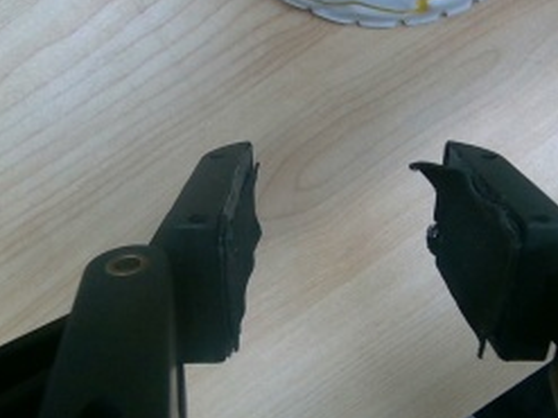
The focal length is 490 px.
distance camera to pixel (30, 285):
22.6 centimeters
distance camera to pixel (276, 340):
22.1 centimeters
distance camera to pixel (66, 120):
21.7 centimeters
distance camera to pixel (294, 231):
21.5 centimeters
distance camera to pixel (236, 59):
20.8 centimeters
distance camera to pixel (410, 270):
21.3 centimeters
